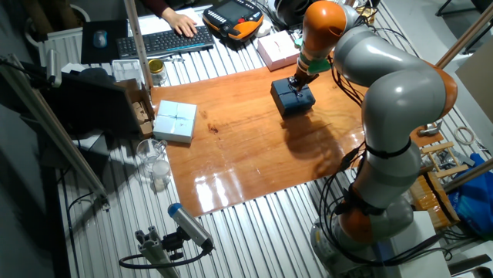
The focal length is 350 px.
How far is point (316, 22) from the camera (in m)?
1.01
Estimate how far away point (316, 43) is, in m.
1.08
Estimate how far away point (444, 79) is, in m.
0.77
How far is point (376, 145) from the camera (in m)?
0.83
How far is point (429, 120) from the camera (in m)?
0.78
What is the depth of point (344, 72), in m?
0.93
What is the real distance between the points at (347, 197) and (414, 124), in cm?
29.7
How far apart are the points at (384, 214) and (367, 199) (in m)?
0.06
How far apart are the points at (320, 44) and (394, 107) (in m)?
0.41
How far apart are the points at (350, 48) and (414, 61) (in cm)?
15.4
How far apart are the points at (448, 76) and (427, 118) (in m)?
0.11
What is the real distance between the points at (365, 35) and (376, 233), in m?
0.53
